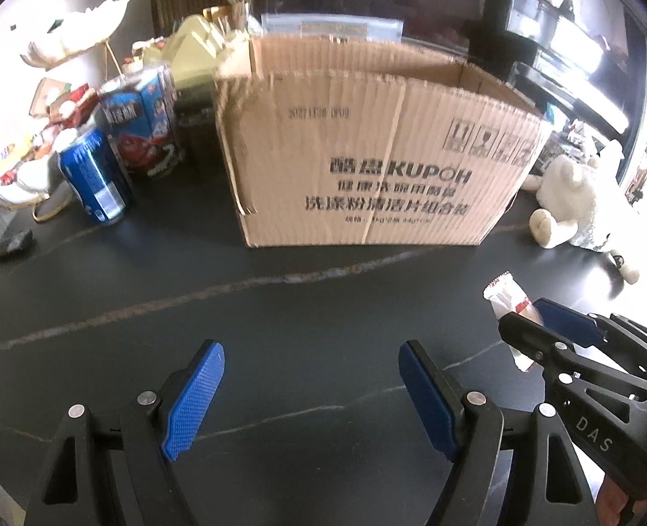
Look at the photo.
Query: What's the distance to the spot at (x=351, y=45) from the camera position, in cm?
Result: 20.3 cm.
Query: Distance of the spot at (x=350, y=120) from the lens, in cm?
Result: 13.8 cm.
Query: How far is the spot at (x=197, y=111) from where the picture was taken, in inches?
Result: 10.3 in.
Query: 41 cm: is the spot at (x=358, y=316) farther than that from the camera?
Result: No.
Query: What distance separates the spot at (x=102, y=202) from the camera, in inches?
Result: 8.6 in.
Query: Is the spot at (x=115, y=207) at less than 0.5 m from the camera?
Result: Yes.
